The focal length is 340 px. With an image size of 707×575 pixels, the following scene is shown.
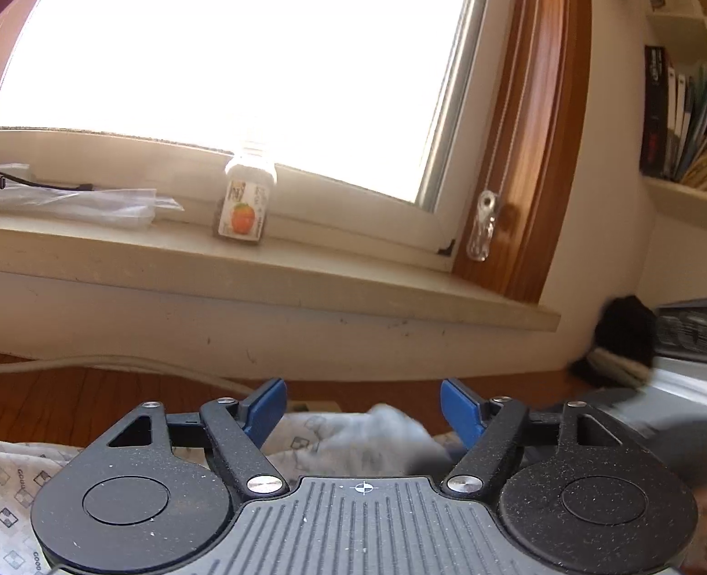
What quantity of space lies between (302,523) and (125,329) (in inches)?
9.33

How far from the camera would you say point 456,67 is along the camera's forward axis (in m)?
0.400

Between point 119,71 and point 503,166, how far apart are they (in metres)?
0.474

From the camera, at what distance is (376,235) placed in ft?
1.338

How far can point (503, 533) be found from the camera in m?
0.042

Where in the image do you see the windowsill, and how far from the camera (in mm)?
(275,281), 226 mm

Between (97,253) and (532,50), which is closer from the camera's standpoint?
(97,253)

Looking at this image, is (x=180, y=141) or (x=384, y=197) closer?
(x=180, y=141)

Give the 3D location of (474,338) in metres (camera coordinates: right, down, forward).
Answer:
(0.147, 0.061, 0.397)

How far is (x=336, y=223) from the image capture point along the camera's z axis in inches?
14.98

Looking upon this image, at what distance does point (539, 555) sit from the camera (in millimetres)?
35

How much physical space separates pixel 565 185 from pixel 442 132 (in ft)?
0.592

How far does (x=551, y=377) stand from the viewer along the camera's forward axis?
1.618ft

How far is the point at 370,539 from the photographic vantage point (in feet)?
0.141

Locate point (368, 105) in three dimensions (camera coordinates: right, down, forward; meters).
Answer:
(0.017, -0.227, 0.385)

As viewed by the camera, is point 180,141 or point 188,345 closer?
point 188,345

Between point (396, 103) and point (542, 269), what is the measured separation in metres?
0.290

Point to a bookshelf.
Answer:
(681, 117)

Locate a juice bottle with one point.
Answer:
(245, 201)

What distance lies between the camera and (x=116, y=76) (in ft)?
0.775

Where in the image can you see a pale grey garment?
[357,439]
